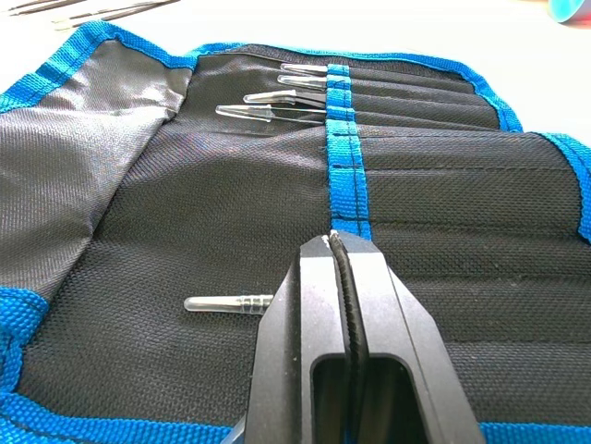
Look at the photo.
> Find which of the spot at pixel (232,43) and the spot at pixel (419,36) lies farther from the camera.
spot at pixel (419,36)
> Find which of the spot at pixel (32,356) and the spot at pixel (278,123) lies farther from the camera.
spot at pixel (278,123)
> Find which of the spot at pixel (235,386) and the spot at pixel (421,200) lies farther from the camera.
spot at pixel (421,200)
> I'd like the distance from the camera to the spot at pixel (518,52). Give it in cm. Leave out the unit.
23.8
> What distance separates the spot at pixel (32,356) from the spot at pixel (278,123) in cm? Leave out the unit.
12.3
> In the actual world, the spot at pixel (232,43) is how far from the spot at pixel (235,386) in cm? Leave out the unit.
19.9
